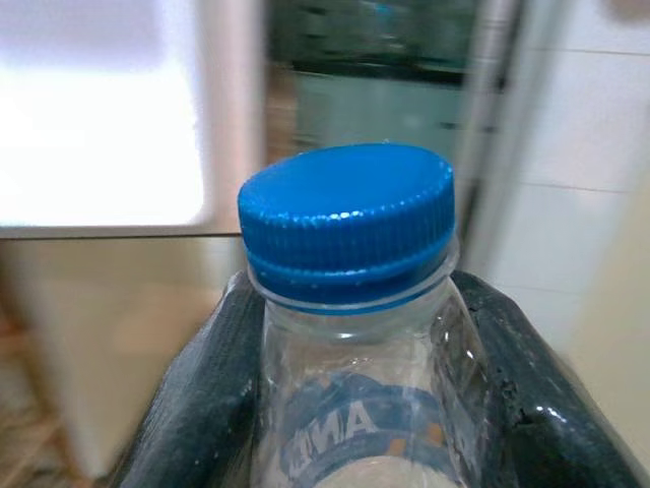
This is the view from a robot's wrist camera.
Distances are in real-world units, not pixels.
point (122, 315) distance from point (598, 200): 1054 millimeters
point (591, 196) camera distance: 910 millimeters
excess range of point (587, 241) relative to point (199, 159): 624 millimeters
